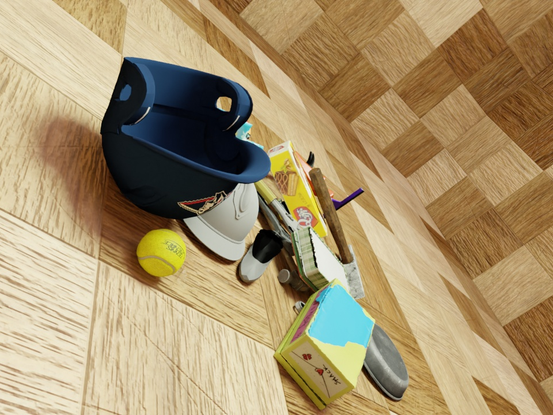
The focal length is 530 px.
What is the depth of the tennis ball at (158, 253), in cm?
72.7
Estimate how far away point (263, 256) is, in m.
0.95
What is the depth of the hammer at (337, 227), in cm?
127.3
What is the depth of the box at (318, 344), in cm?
91.9
